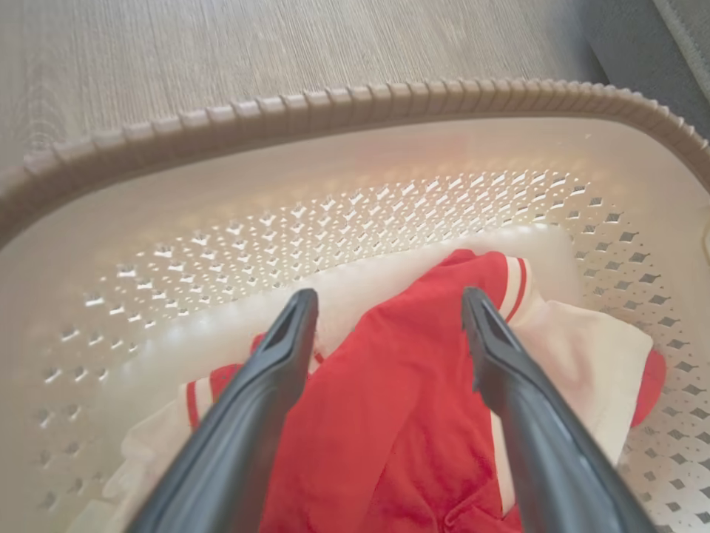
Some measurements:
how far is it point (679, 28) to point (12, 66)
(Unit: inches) 17.9 in
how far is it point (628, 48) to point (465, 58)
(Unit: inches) 5.9 in
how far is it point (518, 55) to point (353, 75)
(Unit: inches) 7.1 in
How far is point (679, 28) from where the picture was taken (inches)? 9.3 in
